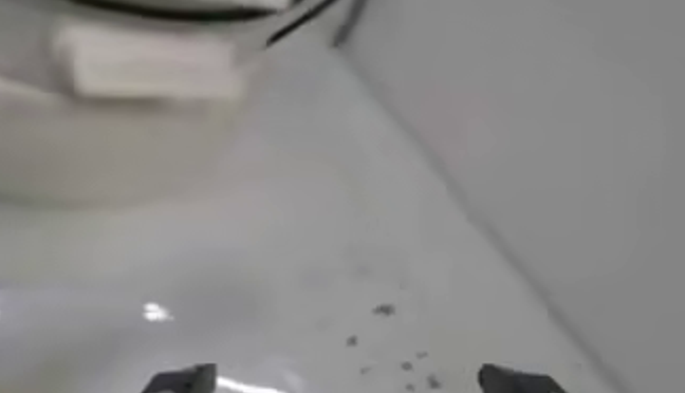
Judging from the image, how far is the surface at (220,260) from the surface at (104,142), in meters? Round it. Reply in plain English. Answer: Best guess: 0.09 meters.
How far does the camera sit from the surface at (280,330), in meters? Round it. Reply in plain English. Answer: Roughly 0.37 meters from the viewpoint.
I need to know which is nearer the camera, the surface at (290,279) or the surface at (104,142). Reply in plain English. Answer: The surface at (104,142) is in front.
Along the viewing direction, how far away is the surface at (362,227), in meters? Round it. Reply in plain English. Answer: I'd estimate 0.45 meters.
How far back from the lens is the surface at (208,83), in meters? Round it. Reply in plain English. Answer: Maybe 0.33 meters.
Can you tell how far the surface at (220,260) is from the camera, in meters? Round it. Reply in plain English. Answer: Roughly 0.39 meters from the viewpoint.
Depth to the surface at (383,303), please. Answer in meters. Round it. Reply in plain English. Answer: That's 0.42 meters.
